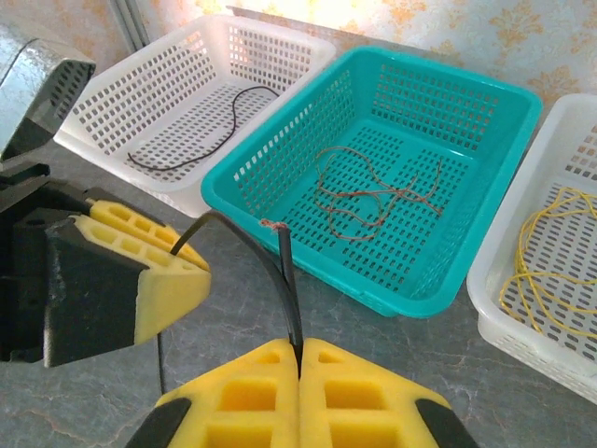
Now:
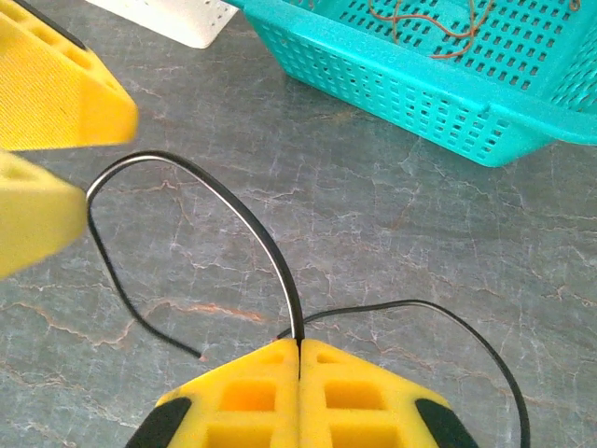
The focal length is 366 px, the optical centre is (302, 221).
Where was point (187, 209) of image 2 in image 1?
[176, 337]
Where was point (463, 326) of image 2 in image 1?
hidden
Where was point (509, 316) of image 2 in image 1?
hidden
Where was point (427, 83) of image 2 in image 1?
[331, 276]
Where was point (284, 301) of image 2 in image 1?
hidden
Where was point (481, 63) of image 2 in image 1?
[385, 244]
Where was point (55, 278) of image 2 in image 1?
[64, 389]
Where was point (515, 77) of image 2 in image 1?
[406, 254]
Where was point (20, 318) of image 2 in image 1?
[29, 424]
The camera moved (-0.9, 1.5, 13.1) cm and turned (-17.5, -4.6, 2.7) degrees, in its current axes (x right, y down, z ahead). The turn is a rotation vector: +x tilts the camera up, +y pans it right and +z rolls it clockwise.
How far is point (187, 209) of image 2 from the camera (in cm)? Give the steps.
Same point in image 1: (176, 337)
Lens distortion: small
Without the rotation = (176, 337) rotated by (17.5, 4.6, -2.7) degrees = (216, 225)
Disparity in x = 216 − 187 = 29 px
Pixels from centre = 216 − 302 = -86 px
Depth = (focal length × move right − pixels from centre × move ahead) ÷ disparity = (366 × (-0.9) − (-86) × 13.1) ÷ 29 = (-329.4 − (-1126.6)) ÷ 29 = 797.2 ÷ 29 = 27.5 cm
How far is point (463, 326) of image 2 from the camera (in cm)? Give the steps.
Same point in image 1: hidden, so can't triangulate
Depth by eye ≈ 22.6 cm
